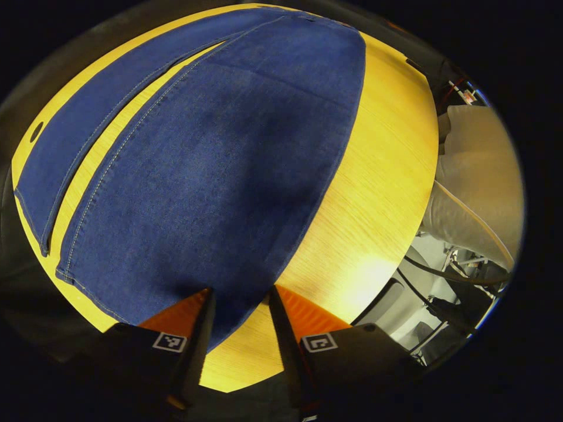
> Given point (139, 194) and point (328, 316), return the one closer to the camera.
Point (328, 316)
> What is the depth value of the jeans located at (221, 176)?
13.4cm
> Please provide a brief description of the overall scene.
A pair of blue denim trousers lies flat on a yellowish wood-grain tabletop, viewed through a wide-angle lens with dark edges. Two dark gripper fingers with orange parts and square black-and-white markers extend from the bottom of the view. At the right, beyond the table, there is a cluttered background with cables and a beige surface.
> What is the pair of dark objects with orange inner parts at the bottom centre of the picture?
It is the pair of fingers belonging to the gripper on which the camera is mounted.
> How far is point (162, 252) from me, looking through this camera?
12.1cm
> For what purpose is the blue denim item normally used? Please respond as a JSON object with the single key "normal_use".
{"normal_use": "to be worn as clothing on the legs"}
